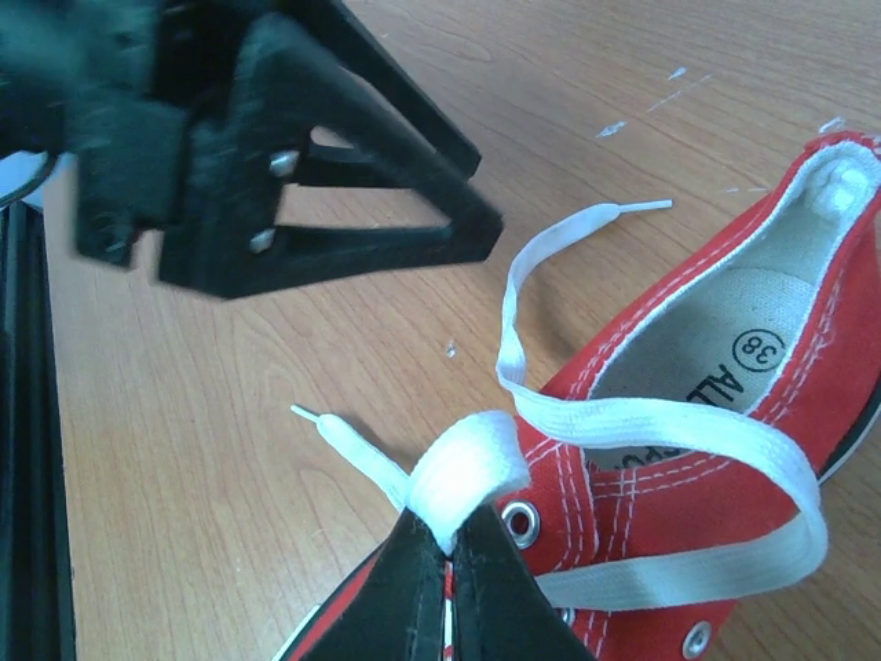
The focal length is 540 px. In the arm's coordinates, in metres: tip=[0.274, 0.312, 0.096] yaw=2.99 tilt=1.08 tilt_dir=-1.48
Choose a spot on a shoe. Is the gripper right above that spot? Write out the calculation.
Shoe: pixel (757, 329)
Where the gripper would land: (447, 520)
Offset right in the image ≈ 0.066 m
Offset up in the image ≈ 0.057 m
Image right, in the arm's axes = (cos(yaw), sin(yaw)) = (cos(2.99), sin(2.99)) = (-0.989, 0.151)
Image up, in the arm's axes = (-sin(yaw), cos(yaw)) = (-0.151, -0.989)
Move = offset right × image right + offset up × image up = 0.066 × (-0.989, 0.151) + 0.057 × (-0.151, -0.989) = (-0.074, -0.046) m
New position = tip + move = (0.274, 0.312) + (-0.074, -0.046) = (0.200, 0.266) m
Distance to move = √((-0.074)² + (-0.046)²) = 0.087 m
Lined up (within 0.02 m)? 0.087 ≥ 0.02, so no
